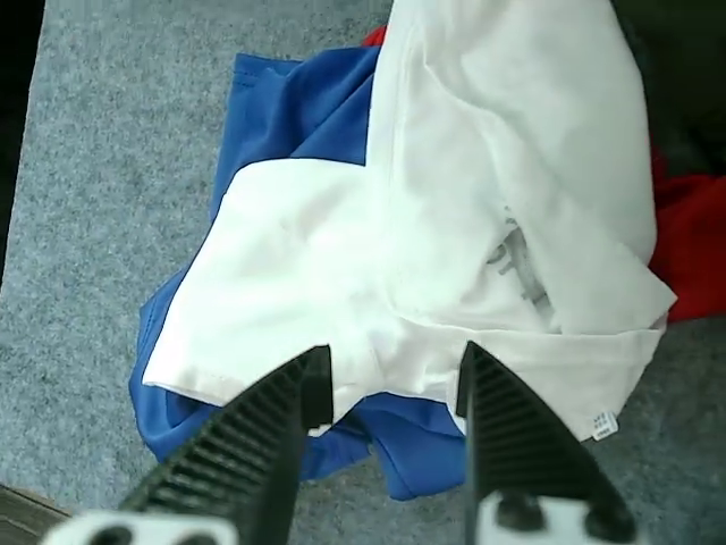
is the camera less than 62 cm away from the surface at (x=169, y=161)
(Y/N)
Y.

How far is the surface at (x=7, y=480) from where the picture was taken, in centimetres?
36.3 cm.

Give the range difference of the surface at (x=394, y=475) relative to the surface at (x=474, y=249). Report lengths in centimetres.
4.4 cm.

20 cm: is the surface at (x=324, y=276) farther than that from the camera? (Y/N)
Y.

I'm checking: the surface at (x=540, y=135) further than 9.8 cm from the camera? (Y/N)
Y.

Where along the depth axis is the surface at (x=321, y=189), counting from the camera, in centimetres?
24.9 cm.

